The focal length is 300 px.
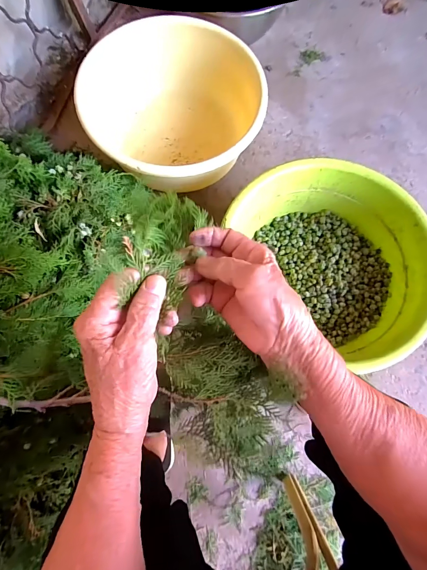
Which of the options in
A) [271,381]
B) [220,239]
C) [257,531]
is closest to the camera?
[271,381]

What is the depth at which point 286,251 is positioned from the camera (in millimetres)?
749

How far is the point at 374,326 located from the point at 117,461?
627 millimetres

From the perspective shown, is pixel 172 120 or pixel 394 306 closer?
pixel 394 306

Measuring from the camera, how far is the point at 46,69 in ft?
2.774

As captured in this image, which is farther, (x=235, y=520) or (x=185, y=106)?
(x=185, y=106)

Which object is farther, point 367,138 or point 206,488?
point 367,138

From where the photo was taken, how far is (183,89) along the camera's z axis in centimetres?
84.5

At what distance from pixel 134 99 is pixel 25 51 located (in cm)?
28.9

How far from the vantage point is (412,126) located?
89.9 centimetres

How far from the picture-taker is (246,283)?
9.15 inches

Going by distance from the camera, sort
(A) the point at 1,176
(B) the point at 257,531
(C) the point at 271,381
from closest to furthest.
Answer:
(C) the point at 271,381 < (A) the point at 1,176 < (B) the point at 257,531

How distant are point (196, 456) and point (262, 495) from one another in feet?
1.593

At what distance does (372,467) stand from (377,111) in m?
1.015

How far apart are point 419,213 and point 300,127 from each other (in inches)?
17.69

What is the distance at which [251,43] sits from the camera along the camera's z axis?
0.942m

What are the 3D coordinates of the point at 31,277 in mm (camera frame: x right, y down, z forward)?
(-308, -12, 508)

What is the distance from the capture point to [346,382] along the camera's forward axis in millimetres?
229

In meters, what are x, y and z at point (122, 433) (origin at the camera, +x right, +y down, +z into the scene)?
(-0.065, 0.105, 0.213)

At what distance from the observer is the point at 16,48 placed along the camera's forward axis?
0.764m

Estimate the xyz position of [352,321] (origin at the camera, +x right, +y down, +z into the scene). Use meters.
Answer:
(0.315, 0.081, 0.680)

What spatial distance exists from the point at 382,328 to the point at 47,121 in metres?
1.004

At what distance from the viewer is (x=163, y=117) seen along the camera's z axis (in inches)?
34.33
